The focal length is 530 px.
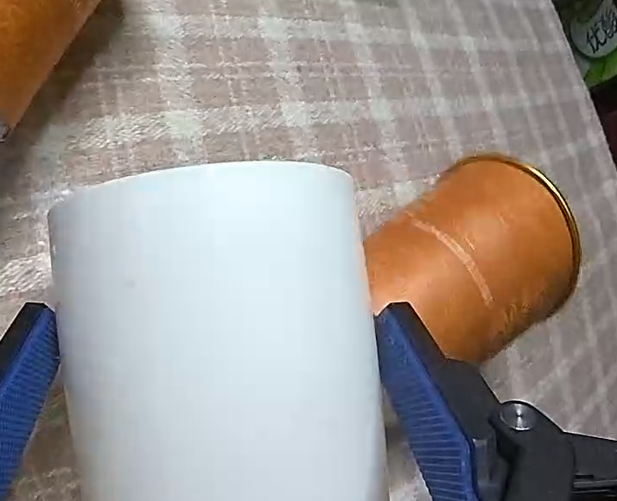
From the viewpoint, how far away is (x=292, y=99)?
0.20 m

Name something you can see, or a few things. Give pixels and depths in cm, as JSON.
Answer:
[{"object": "orange paper cup", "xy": [475, 258], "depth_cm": 14.7}, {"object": "plaid blanket", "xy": [315, 63], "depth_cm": 20.7}, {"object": "white cup", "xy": [220, 392], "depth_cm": 8.9}]

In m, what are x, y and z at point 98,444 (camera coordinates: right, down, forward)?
(-0.039, 0.039, 0.094)

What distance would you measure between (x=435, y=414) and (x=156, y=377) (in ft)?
0.16

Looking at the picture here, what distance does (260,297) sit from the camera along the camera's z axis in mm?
92

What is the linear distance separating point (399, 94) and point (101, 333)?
18.5cm

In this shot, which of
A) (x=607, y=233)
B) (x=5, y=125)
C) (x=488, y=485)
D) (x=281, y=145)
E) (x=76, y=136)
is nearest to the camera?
(x=488, y=485)

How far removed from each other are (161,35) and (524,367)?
0.22 meters

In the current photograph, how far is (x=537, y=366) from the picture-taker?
0.26 m

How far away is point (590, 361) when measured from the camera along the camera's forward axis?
29.7cm

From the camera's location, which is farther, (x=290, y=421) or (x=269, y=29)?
(x=269, y=29)

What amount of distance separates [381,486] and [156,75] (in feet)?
0.46

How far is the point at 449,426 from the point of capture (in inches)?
3.33

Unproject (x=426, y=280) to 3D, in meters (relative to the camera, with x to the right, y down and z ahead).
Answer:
(0.032, 0.009, 0.143)

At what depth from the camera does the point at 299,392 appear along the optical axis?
9.4cm

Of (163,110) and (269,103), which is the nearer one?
(163,110)

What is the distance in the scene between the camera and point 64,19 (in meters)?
0.10

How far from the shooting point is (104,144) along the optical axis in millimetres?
149
